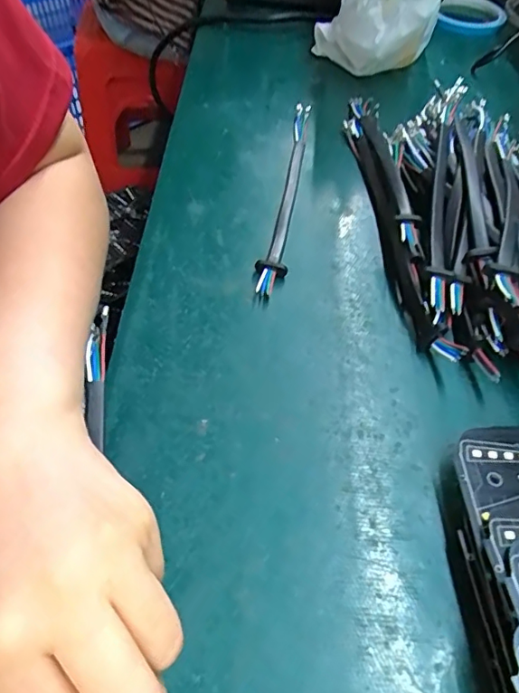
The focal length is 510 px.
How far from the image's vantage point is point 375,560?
0.232m

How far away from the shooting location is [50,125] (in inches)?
10.76

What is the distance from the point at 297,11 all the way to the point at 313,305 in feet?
1.259

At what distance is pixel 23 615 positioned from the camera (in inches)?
5.48

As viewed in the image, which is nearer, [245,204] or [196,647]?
[196,647]

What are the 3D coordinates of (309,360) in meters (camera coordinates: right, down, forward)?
(0.029, 0.008, 0.298)

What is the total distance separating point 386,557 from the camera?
9.14 inches

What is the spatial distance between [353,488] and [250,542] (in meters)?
0.057

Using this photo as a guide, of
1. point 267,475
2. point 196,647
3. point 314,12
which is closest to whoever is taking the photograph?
point 196,647

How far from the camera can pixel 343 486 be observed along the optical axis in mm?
252

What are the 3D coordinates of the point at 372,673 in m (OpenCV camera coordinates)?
(0.045, 0.131, 0.205)

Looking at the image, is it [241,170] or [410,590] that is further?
[241,170]

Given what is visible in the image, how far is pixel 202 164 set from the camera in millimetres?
400

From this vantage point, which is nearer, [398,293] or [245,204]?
[398,293]

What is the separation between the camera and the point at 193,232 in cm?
34.9

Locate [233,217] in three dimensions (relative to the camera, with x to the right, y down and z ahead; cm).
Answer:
(-1.8, -9.1, 36.3)

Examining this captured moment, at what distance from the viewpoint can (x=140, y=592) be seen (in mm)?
163

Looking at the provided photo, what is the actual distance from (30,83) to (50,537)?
0.729 ft

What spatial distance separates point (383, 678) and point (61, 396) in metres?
0.172

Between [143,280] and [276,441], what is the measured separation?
13.5cm

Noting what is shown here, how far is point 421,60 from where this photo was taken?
50.5cm

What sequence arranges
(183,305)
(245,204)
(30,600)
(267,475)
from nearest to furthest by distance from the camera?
(30,600) → (267,475) → (183,305) → (245,204)

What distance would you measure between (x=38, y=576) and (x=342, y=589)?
13.3cm
